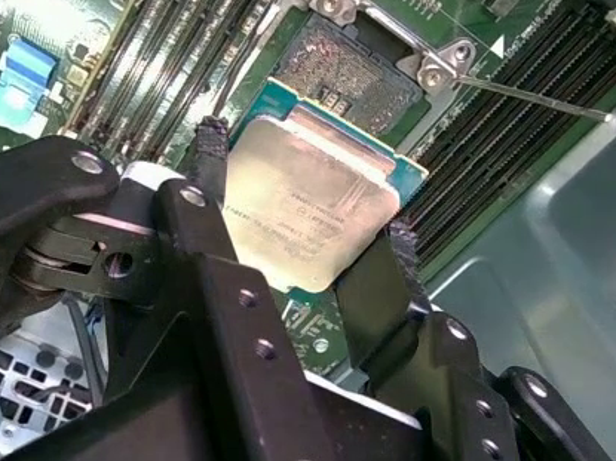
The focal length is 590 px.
nearer item, the cpu at [312, 215] vs the spot at pixel [486, 196]: cpu at [312, 215]
deeper of the spot at pixel [351, 230] and the spot at pixel [76, 46]: spot at pixel [76, 46]
the thin lever rod at [535, 97] depth (from camera) (cm): 23.0
